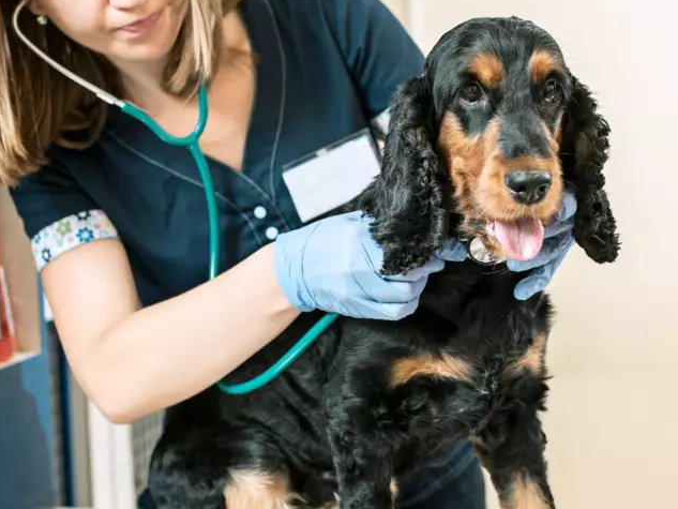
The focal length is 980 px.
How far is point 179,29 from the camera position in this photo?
1.20 m

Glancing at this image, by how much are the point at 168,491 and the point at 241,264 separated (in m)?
0.31

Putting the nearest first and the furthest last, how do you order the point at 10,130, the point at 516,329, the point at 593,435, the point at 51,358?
the point at 516,329 → the point at 10,130 → the point at 593,435 → the point at 51,358

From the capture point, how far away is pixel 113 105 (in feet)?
4.19

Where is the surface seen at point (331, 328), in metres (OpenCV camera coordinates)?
(-0.01, 0.08, 1.11)

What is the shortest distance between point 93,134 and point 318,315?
0.39 metres

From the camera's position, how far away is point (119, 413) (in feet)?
4.05

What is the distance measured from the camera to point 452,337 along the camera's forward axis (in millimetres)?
986

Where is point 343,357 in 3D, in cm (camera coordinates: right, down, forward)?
(0, 11, 104)

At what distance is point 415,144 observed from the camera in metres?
0.90

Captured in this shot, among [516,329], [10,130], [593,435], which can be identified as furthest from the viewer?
[593,435]

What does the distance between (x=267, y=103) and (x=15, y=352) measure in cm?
73

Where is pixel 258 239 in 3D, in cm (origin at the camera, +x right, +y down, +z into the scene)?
(-10, -2, 126)

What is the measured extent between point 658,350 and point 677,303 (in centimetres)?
9

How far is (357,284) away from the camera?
1.00 meters

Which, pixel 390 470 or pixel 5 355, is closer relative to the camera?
pixel 390 470

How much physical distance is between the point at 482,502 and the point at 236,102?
684mm

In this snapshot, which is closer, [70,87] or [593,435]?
[70,87]

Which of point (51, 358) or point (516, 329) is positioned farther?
point (51, 358)

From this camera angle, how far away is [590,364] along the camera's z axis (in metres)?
1.73

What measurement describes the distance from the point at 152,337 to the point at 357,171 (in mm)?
325

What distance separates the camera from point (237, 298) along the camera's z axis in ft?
3.61

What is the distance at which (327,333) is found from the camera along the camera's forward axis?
1112 mm
